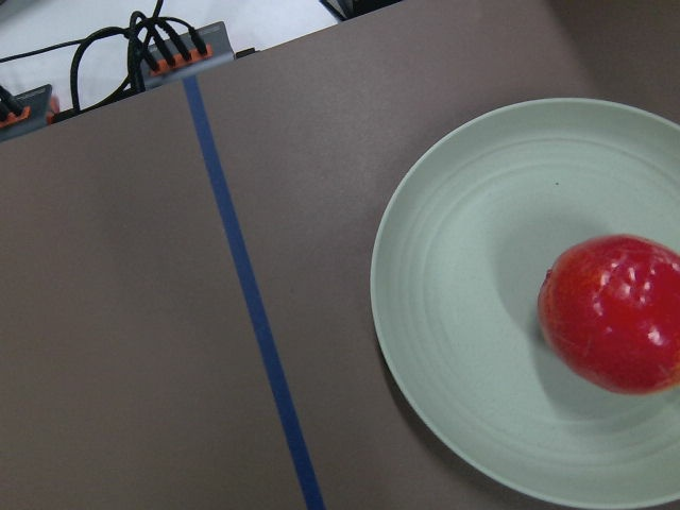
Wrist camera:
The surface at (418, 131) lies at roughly 319 mm from the camera.
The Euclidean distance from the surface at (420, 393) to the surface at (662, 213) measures 178 mm.
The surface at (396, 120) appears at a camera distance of 323 mm.
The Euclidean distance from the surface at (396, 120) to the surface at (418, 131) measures 16 mm.
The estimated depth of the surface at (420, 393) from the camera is 278 mm.
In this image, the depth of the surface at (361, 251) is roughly 305 mm.
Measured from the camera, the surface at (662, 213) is 288 mm away.
